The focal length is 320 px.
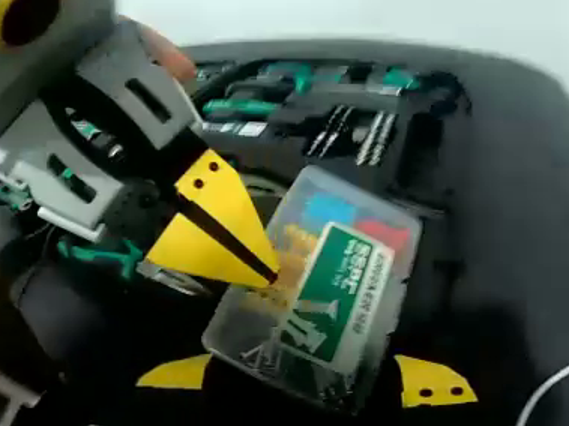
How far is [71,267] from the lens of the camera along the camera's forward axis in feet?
0.61

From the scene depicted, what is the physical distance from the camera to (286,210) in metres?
0.16

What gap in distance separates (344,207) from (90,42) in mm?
146

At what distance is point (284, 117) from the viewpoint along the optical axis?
27.8cm

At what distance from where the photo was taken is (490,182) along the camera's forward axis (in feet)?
0.65

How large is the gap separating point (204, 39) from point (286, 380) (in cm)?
86.1

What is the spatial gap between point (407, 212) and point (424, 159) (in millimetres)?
57

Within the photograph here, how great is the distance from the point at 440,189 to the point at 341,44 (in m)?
0.45

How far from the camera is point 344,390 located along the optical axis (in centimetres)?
11.4

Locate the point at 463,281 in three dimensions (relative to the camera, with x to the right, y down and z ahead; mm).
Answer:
(93, 36, 145)

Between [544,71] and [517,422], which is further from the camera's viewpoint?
[544,71]

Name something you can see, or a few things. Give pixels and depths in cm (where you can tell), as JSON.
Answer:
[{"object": "clear plastic screw box", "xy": [314, 288]}, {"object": "toolbox", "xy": [326, 96], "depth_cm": 29.7}]

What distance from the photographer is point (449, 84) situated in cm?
28.2

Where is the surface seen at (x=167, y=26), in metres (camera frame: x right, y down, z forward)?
(-0.351, -0.541, 0.765)

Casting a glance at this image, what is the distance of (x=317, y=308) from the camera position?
0.13 metres

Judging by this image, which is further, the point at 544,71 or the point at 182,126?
the point at 544,71

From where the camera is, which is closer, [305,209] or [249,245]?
[249,245]

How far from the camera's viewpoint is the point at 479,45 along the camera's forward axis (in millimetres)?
454
